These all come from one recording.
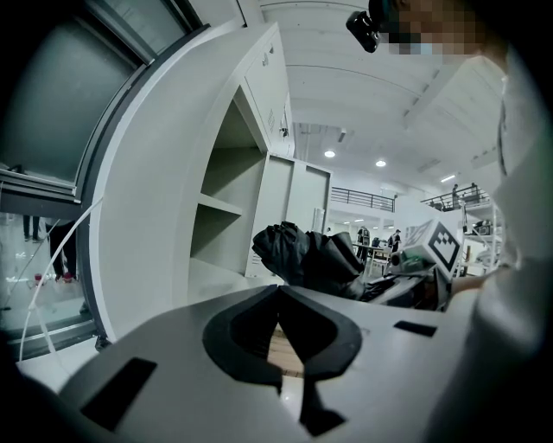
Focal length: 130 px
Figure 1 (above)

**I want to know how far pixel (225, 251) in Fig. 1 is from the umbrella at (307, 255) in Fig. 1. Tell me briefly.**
Approximately 0.355 meters.

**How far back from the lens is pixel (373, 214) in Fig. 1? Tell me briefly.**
5.366 meters or so.

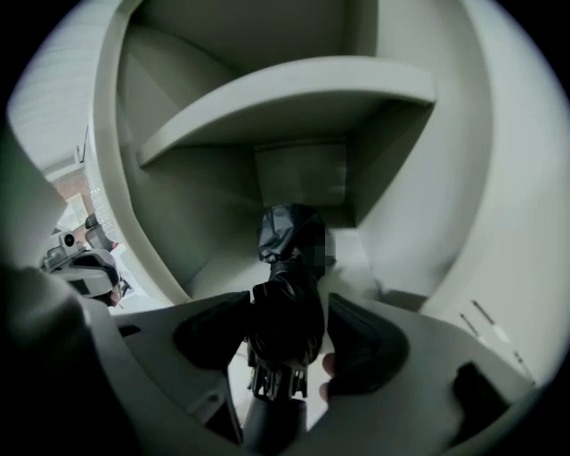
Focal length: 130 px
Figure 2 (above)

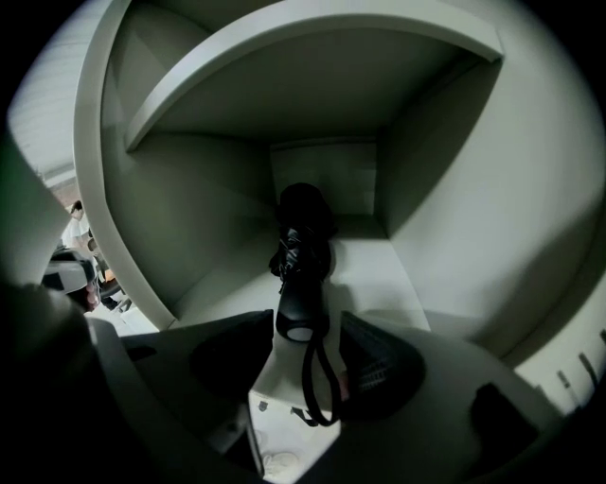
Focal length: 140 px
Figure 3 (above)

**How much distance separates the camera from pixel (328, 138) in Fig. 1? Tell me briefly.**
The camera is 4.512 meters from pixel (328, 138) in Fig. 1.

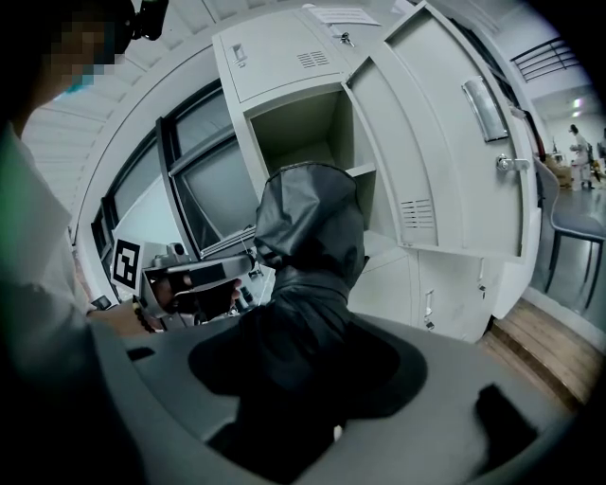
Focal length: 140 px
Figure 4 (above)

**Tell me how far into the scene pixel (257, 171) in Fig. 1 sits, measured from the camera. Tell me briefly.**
I'd estimate 0.434 meters.

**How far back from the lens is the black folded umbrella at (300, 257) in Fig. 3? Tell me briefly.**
0.135 meters from the camera.

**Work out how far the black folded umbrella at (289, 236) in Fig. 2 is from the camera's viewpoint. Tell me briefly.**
Approximately 0.126 meters.

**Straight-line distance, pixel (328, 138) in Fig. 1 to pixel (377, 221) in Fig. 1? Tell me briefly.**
Close to 4.381 meters.

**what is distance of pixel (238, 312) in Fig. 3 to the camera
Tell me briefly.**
Pixel (238, 312) in Fig. 3 sits about 0.137 meters away.

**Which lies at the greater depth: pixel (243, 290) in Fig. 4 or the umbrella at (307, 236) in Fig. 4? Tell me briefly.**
Looks like pixel (243, 290) in Fig. 4.

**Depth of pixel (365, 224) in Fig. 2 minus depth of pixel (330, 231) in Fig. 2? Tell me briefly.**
My estimate is -0.071 meters.

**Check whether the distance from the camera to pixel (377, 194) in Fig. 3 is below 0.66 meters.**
yep

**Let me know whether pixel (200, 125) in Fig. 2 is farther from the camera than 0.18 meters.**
nope

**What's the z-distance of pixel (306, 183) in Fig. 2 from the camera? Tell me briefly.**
About 0.426 meters.

